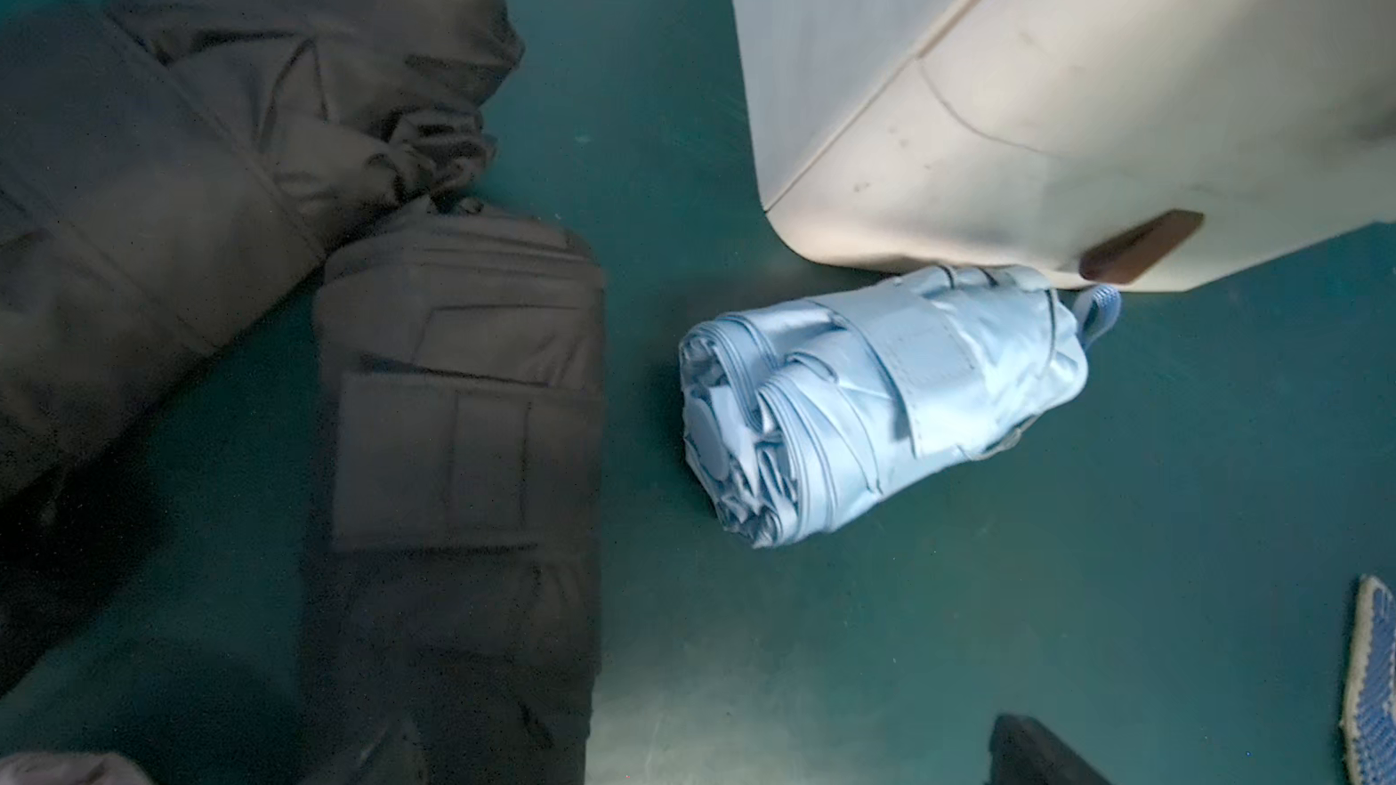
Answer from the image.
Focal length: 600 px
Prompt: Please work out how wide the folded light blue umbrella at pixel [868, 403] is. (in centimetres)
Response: Maybe 5.3 centimetres.

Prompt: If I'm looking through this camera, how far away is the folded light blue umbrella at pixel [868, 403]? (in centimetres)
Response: Roughly 15.2 centimetres from the viewpoint.

